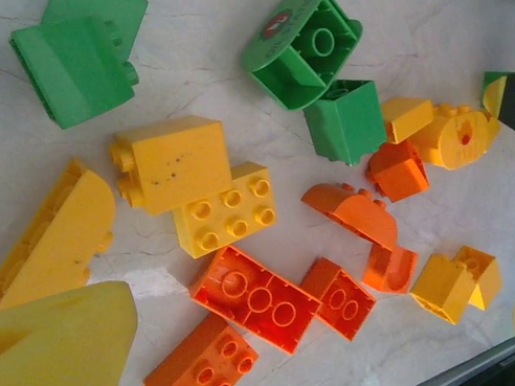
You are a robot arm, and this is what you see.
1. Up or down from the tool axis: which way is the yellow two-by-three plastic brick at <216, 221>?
For pointing at the yellow two-by-three plastic brick at <216, 221>, the required vertical shift in gripper coordinates is down.
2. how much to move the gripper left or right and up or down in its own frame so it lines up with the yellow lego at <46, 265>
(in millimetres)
In the end effector's frame, pointing the fingers straight at the yellow lego at <46, 265> calls for a shift of 98 mm to the left and 29 mm down.
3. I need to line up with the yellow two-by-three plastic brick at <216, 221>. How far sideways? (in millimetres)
For the yellow two-by-three plastic brick at <216, 221>: 51 mm to the left.
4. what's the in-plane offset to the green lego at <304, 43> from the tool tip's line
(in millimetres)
Needs 8 mm to the left and 31 mm up to point at the green lego at <304, 43>.
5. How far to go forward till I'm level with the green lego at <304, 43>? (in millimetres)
The green lego at <304, 43>: 129 mm.
